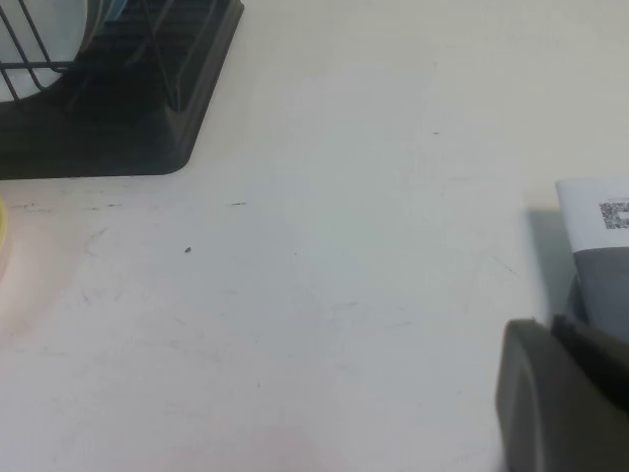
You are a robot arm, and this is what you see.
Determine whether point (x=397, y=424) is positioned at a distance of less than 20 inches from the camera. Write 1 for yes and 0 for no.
1
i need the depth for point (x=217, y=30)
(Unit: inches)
Looking through the camera, point (x=217, y=30) is about 21 inches away.
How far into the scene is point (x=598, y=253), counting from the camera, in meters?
The distance between the lens and point (x=598, y=253) is 0.28 meters.
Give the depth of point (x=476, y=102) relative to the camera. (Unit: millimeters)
Point (x=476, y=102) has a depth from the camera of 448 millimeters.
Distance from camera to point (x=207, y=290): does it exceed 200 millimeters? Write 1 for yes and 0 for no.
1
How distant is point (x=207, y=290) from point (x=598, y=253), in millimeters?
A straight line from point (x=598, y=253) to point (x=207, y=290) would be 191 millimeters long.
